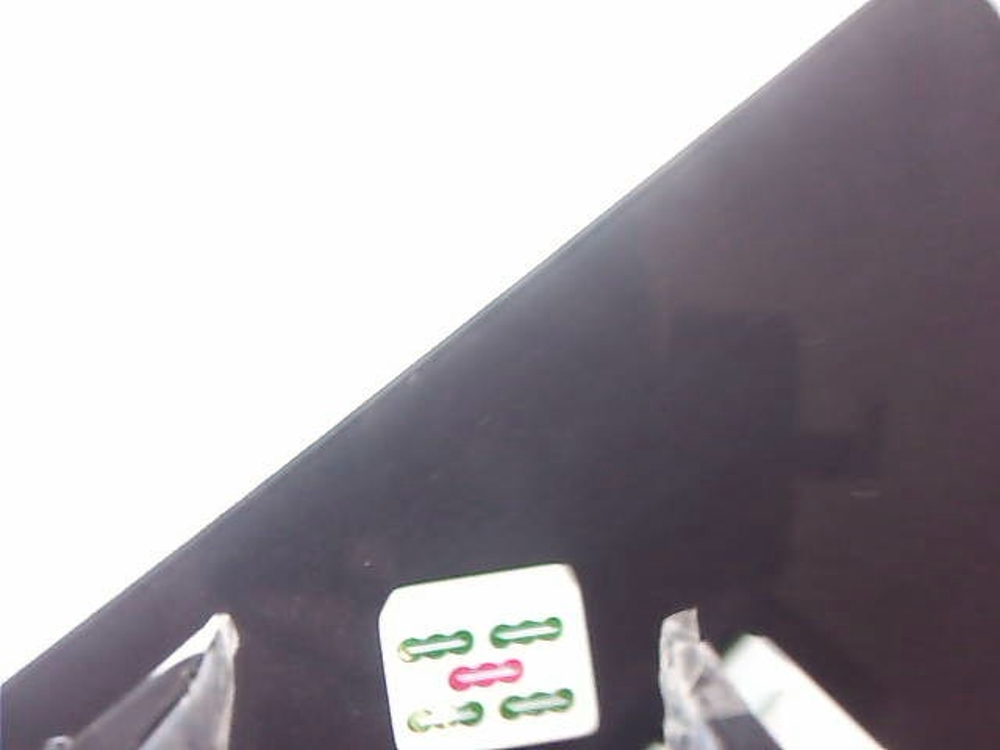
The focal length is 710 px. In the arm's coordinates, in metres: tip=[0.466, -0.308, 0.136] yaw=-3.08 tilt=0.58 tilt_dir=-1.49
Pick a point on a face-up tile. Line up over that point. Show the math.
Face-up tile: at (489, 677)
Spot straight below the gripper: (480, 549)
Gap right in the image ≈ 0.005 m
Gap up in the image ≈ -0.024 m
Image right, in the arm's axes = (cos(yaw), sin(yaw)) = (cos(-3.08), sin(-3.08)) = (-0.998, -0.062)
Image up, in the arm's axes = (-sin(yaw), cos(yaw)) = (0.062, -0.998)
Move = gap right × image right + gap up × image up = 0.005 × (-0.998, -0.062) + (-0.024) × (0.062, -0.998) = (-0.006, 0.024) m
Target = tip + move = (0.466, -0.308) + (-0.006, 0.024) = (0.460, -0.284) m
Length of the move = √((-0.006)² + 0.024²) = 0.025 m
Lined up before the move (within 0.02 m)? 0.025 ≥ 0.02, so no
